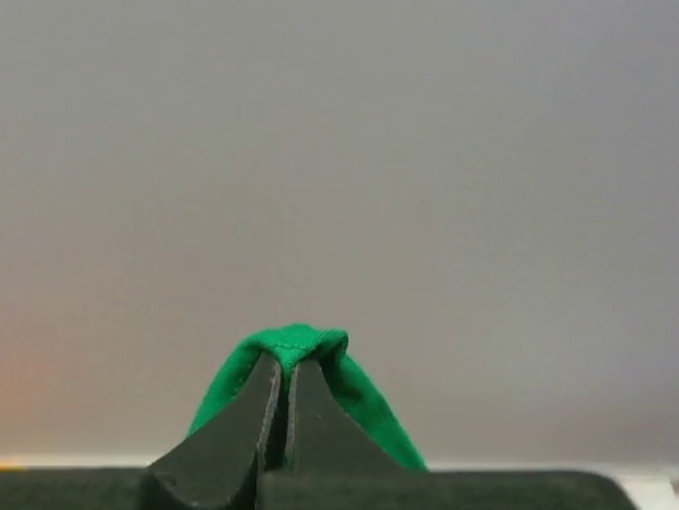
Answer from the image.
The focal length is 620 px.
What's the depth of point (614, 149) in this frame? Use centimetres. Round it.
55

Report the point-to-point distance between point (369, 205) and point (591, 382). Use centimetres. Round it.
33

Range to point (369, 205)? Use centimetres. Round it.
61

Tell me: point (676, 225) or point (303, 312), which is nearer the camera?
point (676, 225)

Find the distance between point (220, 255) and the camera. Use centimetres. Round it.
65

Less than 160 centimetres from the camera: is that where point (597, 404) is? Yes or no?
Yes.

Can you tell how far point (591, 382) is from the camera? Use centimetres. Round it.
70

